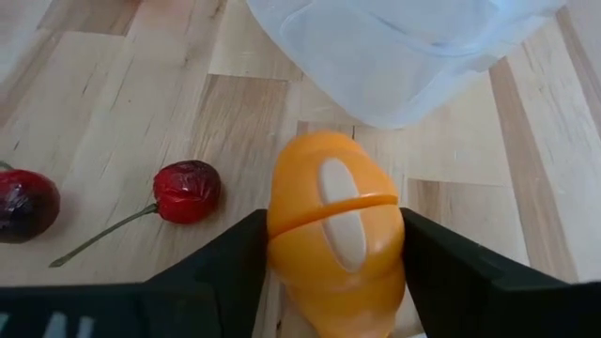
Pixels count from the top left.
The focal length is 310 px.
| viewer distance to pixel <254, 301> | 3.4 in |
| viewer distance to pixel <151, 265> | 4.2 in |
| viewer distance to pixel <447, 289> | 2.9 in |
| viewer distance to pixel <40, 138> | 4.9 in |
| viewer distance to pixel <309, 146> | 3.9 in |
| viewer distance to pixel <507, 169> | 5.0 in |
